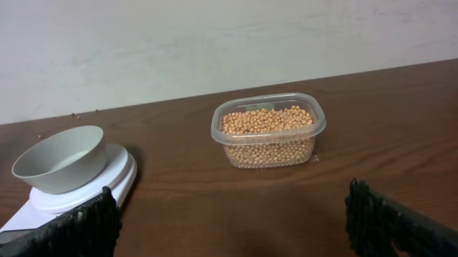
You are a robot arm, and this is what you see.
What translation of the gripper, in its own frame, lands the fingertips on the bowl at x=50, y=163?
left 280 mm, down 131 mm, forward 233 mm

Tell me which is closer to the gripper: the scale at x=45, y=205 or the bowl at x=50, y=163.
scale

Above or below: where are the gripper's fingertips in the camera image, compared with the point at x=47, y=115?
below

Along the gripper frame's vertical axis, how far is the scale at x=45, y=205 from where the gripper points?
down 153 mm

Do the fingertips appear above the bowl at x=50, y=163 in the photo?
no

